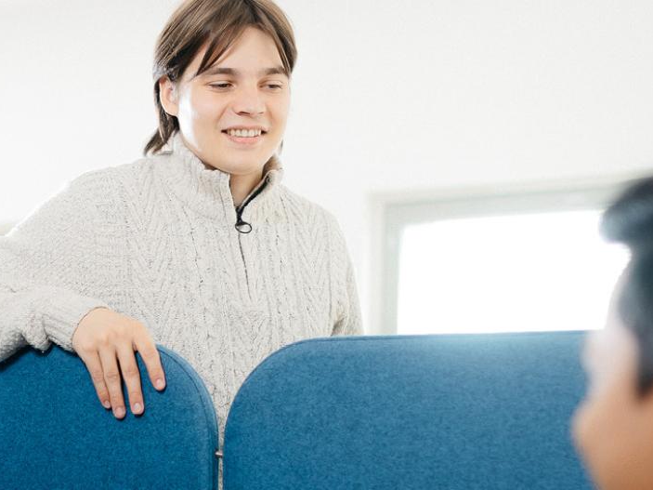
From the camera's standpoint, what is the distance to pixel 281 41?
1.63m

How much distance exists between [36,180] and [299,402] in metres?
3.80

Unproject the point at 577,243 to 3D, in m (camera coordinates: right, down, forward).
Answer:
(0.74, -0.01, 4.17)

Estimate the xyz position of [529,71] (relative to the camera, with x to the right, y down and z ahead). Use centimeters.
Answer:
(60, -52, 416)

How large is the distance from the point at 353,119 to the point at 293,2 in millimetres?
472

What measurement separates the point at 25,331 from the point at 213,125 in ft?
1.28

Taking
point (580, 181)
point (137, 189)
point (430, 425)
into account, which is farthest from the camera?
point (580, 181)

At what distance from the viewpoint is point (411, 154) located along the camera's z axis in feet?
14.1

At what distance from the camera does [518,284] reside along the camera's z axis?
424 centimetres

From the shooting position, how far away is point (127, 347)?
124 cm

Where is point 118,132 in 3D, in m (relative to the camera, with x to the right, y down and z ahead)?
(-0.73, -0.39, 4.72)

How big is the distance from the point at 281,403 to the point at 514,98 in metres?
3.05

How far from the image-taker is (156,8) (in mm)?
4721

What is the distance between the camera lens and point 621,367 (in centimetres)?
65

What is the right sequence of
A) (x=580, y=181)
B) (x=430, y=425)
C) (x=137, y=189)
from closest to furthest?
(x=430, y=425) < (x=137, y=189) < (x=580, y=181)

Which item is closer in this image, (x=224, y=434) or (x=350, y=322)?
(x=224, y=434)

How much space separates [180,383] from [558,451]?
1.13 feet

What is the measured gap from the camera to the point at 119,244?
1429 mm

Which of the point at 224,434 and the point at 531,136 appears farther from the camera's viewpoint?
the point at 531,136

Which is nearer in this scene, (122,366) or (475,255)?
(122,366)

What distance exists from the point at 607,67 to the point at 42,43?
6.81 feet

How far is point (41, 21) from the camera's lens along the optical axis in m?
4.98

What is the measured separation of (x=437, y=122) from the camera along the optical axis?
4259mm
